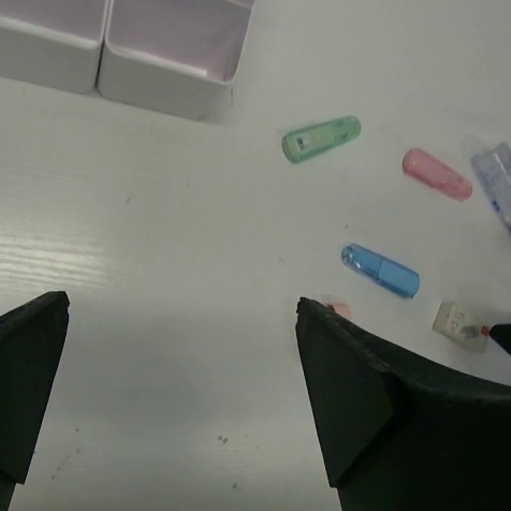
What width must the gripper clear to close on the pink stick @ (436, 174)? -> 2.7 cm.
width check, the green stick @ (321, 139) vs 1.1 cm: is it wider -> Yes.
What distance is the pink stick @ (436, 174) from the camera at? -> 42.3 cm.
